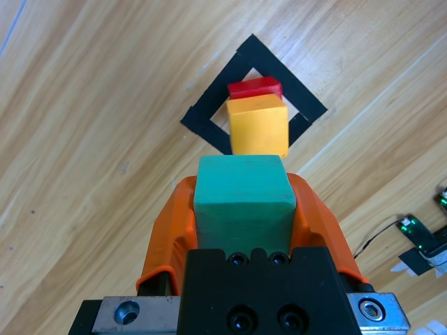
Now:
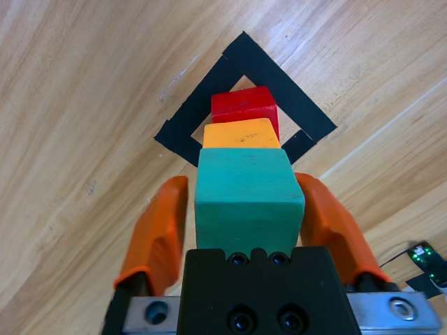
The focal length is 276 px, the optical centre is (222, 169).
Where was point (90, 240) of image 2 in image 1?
[118, 220]
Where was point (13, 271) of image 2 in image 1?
[46, 253]
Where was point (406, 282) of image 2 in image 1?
[399, 257]
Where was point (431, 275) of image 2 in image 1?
[420, 246]
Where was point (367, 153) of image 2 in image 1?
[353, 132]
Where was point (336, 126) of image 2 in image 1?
[327, 109]
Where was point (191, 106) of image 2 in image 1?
[211, 94]
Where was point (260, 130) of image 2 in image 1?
[270, 99]
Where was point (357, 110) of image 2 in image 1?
[343, 95]
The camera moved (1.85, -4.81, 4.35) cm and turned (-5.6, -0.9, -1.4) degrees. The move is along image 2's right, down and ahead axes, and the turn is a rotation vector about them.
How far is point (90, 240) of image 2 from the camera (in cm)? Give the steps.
Match in image 1: (118, 220)
Lens distortion: small
Corrected for the turn = (118, 220) rotated by (5.6, 0.9, 1.4) degrees = (123, 190)
Parallax in y = 190 - 240 = -50 px
Pixels from centre = 190 - 169 = 21 px
Depth = (focal length * move down - pixels from centre * move ahead) / parallax = (276 * (-4.81) - 21 * 4.35) / (-50) = (-1327.56 - 91.35) / (-50) = -1418.91 / (-50) = 28.4 cm
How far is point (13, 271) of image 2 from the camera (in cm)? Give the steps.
Match in image 1: (46, 253)
Lens distortion: small
Corrected for the turn = (46, 253) rotated by (5.6, 0.9, 1.4) degrees = (54, 220)
Parallax in y = 220 - 271 = -51 px
Pixels from centre = 220 - 169 = 51 px
Depth = (focal length * move down - pixels from centre * move ahead) / parallax = (276 * (-4.81) - 51 * 4.35) / (-51) = (-1327.56 - 221.85) / (-51) = -1549.41 / (-51) = 30.4 cm
